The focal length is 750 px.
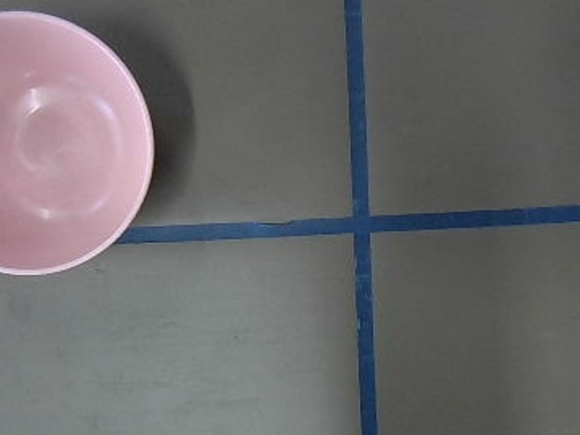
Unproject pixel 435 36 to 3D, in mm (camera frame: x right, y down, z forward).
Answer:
(84, -104, 440)

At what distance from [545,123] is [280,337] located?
202 millimetres

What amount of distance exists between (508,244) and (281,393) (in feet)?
0.537

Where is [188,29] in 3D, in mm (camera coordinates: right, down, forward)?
(-58, -108, 447)

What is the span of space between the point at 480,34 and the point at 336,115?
0.095 meters

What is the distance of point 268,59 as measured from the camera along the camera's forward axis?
1.460 ft

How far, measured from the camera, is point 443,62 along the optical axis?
440 mm

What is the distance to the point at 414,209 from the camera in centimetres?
44.4

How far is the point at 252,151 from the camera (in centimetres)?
44.7

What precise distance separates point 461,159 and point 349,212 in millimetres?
73

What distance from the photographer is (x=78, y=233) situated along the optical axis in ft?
1.416

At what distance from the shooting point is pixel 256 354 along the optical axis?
0.451 metres

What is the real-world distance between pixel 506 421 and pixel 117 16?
13.14 inches

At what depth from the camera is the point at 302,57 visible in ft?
1.457

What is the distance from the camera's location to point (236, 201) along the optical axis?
0.449m

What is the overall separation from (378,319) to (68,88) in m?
0.225

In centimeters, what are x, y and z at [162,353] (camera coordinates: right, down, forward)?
(-7.8, 8.3, 45.4)

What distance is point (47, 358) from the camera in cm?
45.8
